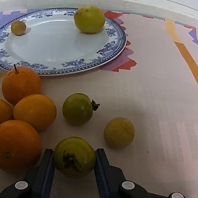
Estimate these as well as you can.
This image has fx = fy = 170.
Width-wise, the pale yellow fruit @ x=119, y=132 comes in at 26 millimeters.
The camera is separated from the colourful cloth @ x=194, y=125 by 153 millimeters.
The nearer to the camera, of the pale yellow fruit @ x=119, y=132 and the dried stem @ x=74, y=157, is the dried stem.
